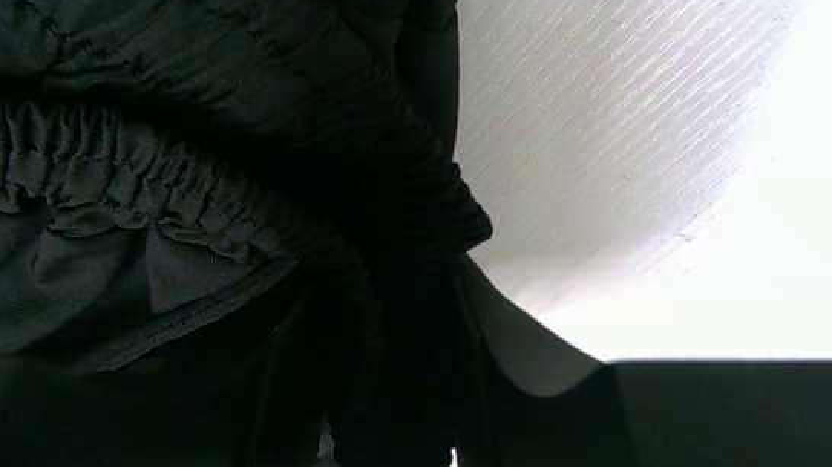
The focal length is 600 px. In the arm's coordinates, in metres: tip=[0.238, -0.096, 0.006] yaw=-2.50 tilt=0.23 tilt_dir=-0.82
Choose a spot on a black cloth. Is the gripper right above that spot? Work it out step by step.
Black cloth: at (192, 9)
Going straight down, the gripper lands at: (390, 253)
Gap right in the image ≈ -0.031 m
Gap up in the image ≈ 0.067 m
Image right, in the arm's axes = (cos(yaw), sin(yaw)) = (cos(-2.50), sin(-2.50)) = (-0.801, -0.598)
Image up, in the arm's axes = (-sin(yaw), cos(yaw)) = (0.598, -0.801)
Move = gap right × image right + gap up × image up = -0.031 × (-0.801, -0.598) + 0.067 × (0.598, -0.801) = (0.065, -0.035) m
Target = tip + move = (0.238, -0.096) + (0.065, -0.035) = (0.303, -0.131) m
Distance to move = √(0.065² + (-0.035)²) = 0.074 m
Lined up (within 0.02 m)? 0.074 ≥ 0.02, so no
